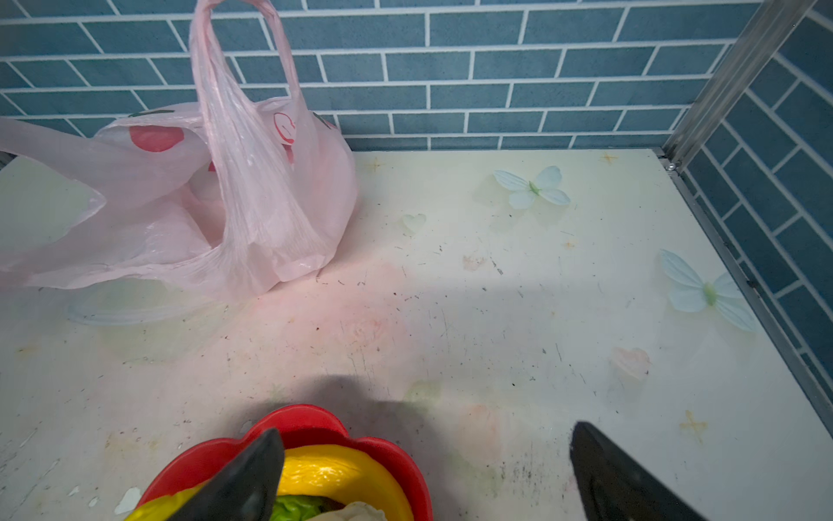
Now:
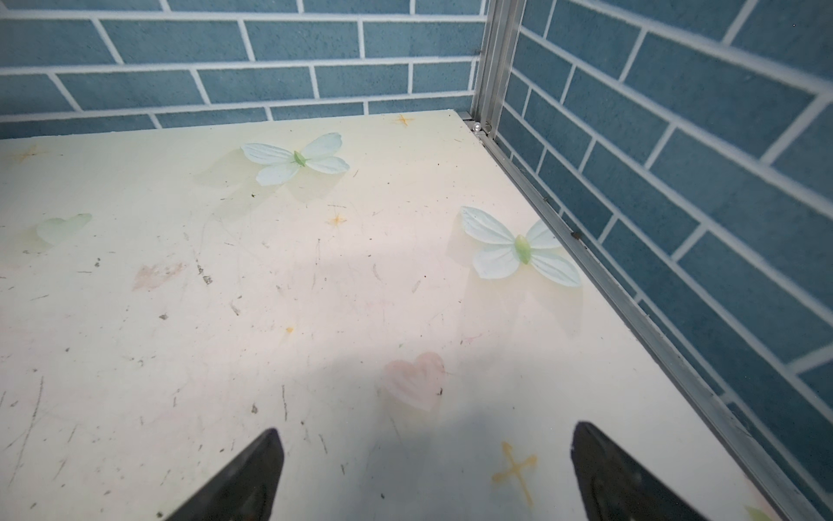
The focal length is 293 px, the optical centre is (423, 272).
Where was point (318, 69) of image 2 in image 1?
[549, 113]
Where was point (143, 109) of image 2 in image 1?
[426, 134]
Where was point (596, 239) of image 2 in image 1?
[773, 293]
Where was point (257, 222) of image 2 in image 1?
[518, 237]
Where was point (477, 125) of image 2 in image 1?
[670, 165]
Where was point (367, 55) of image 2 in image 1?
[592, 104]
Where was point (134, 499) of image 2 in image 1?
[501, 374]
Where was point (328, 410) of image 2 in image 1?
[583, 363]
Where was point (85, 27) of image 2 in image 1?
[420, 89]
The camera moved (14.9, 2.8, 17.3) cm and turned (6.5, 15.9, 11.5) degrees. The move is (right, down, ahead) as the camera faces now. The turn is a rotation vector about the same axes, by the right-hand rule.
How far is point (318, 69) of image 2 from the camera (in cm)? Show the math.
Match in image 1: (549, 113)
Lens distortion: small, but non-square pixels can throw off triangulation
Depth ~ 36.6 cm
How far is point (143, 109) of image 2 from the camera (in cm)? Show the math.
Match in image 1: (426, 134)
Lens distortion: small, but non-square pixels can throw off triangulation
Depth ~ 34.3 cm
